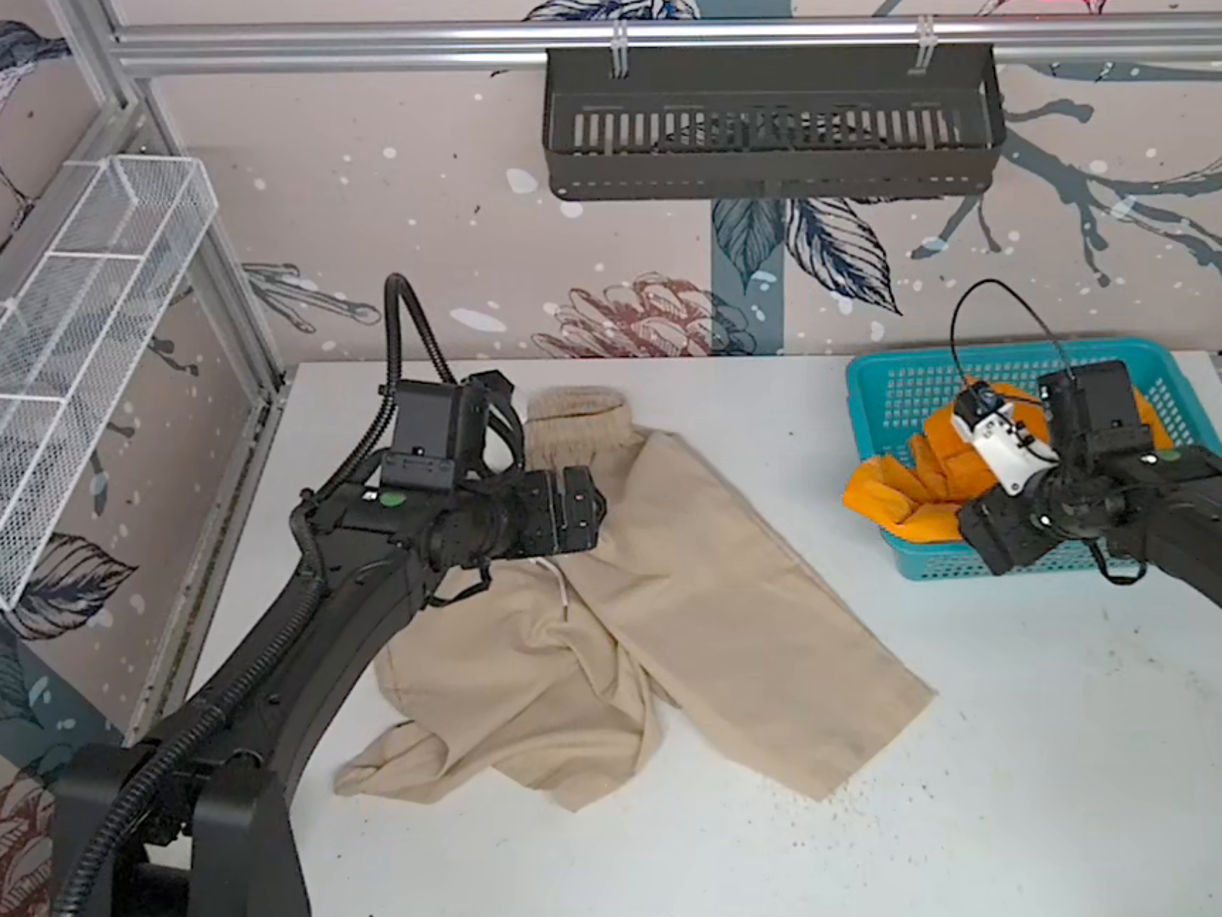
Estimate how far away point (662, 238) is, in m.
1.137
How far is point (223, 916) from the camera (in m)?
0.435
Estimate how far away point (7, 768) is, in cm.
83.4
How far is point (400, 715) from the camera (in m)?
0.933
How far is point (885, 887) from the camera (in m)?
0.848
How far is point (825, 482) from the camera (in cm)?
111.4
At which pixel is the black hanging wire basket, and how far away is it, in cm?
(614, 132), 95.1 cm
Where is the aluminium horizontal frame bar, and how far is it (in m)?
(773, 41), 0.921 m
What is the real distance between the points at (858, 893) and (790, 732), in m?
0.140
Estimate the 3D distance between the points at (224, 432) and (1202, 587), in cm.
104.1
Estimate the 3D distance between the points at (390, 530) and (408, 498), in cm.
3.7
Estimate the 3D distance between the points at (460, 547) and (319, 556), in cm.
9.9
